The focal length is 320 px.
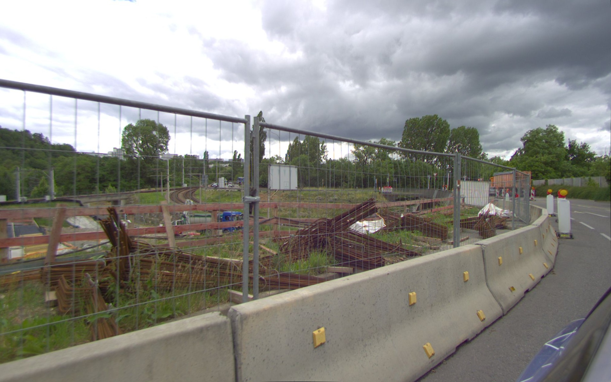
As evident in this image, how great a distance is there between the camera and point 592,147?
65.0 metres

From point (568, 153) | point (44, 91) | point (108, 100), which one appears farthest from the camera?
point (568, 153)

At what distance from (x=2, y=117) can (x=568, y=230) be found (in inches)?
539

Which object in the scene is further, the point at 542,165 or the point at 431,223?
the point at 542,165

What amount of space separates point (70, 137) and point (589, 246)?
11.4m

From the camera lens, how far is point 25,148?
5.28 feet

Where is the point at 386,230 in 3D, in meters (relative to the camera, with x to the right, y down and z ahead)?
(2.25, 1.09, 8.34)

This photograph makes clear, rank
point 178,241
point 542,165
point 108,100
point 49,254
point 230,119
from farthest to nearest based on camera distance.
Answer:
1. point 542,165
2. point 49,254
3. point 178,241
4. point 230,119
5. point 108,100

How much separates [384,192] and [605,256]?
55.4 meters

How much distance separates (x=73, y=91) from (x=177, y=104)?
0.55 m

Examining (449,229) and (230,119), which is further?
(449,229)

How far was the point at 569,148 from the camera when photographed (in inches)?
2523

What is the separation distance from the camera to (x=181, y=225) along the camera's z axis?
759 centimetres

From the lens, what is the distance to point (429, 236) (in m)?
8.88

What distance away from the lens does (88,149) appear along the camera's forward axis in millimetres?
1763

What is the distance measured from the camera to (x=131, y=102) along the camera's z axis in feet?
6.20

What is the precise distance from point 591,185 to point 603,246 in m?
38.2

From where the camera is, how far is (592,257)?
23.3 ft

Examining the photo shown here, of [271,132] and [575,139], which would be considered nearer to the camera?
[271,132]

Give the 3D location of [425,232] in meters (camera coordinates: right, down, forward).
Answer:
(3.83, 1.35, 9.75)

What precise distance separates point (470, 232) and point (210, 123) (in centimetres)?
1108

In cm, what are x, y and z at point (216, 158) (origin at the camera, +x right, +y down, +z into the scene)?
(-61, -20, 224)

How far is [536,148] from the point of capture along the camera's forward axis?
6499cm
